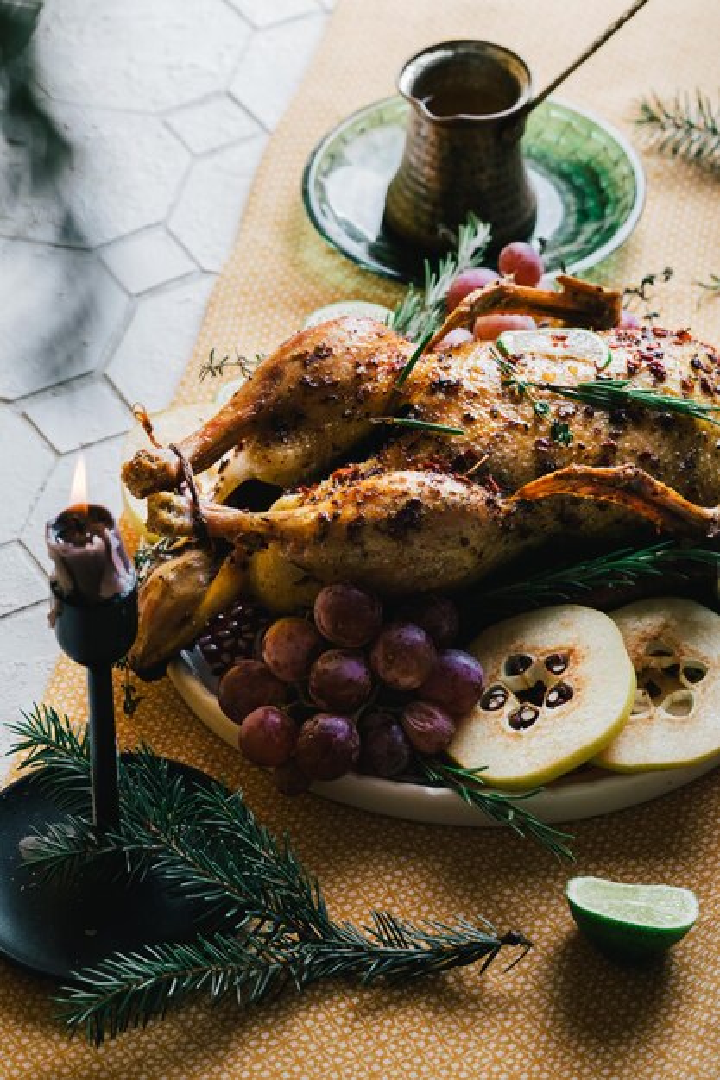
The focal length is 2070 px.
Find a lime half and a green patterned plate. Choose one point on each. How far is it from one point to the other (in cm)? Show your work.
Lime half: at (631, 915), depth ≈ 79.0 cm
Green patterned plate: at (558, 173), depth ≈ 115.5 cm
Gap across the image ≈ 34.8 cm
Depth gap = 115.5 - 79.0 = 36.5 cm
Total distance = sqrt(gap across the image^2 + depth gap^2) = sqrt(34.8^2 + 36.5^2) = 50.4 cm
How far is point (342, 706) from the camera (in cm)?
82.0
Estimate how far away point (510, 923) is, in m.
0.819
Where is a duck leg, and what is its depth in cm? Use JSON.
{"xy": [377, 530], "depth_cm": 81.7}
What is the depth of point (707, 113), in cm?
123.1
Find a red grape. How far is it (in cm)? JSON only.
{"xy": [249, 689], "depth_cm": 83.9}
